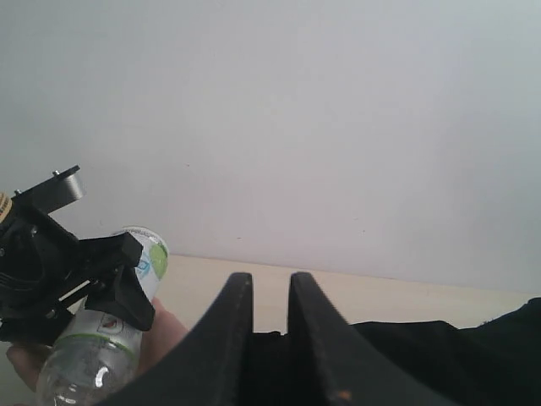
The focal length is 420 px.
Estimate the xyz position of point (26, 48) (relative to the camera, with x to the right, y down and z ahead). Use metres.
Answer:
(-0.391, -0.223, 0.679)

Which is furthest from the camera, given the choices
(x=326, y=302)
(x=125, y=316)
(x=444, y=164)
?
(x=444, y=164)

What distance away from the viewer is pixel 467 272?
69.6 centimetres

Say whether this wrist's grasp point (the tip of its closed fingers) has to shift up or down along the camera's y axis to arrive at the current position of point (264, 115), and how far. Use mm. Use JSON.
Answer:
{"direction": "up", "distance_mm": 146}

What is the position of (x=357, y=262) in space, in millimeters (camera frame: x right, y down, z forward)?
(152, 129, 714)

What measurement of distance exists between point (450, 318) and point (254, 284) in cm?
29.3

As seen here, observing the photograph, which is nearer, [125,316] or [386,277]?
[125,316]

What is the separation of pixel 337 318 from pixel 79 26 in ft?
2.32

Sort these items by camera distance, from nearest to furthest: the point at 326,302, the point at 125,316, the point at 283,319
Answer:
the point at 326,302 → the point at 125,316 → the point at 283,319

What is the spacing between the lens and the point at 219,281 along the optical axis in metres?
0.66

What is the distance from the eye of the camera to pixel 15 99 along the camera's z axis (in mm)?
706

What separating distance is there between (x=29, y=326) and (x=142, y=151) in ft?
1.46

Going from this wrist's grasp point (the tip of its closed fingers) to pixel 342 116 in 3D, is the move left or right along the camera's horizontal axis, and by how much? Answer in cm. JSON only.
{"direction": "right", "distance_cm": 11.5}

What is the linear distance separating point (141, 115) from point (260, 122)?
7.79 inches

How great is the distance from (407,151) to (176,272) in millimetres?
415

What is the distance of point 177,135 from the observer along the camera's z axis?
69.0 centimetres

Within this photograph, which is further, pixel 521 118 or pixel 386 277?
pixel 386 277

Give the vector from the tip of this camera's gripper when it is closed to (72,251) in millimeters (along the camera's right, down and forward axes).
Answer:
(-140, 14, 179)

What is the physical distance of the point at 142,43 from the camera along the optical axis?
655mm

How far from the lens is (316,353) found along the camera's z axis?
7.6 centimetres

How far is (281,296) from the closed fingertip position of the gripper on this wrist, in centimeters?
52.8

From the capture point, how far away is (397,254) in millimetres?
701

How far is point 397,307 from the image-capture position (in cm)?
62.5

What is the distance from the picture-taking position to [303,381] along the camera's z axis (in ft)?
0.30

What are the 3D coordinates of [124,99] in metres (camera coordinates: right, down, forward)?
(-0.236, -0.143, 0.683)

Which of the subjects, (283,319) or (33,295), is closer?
(33,295)

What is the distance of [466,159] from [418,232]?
13.6 cm
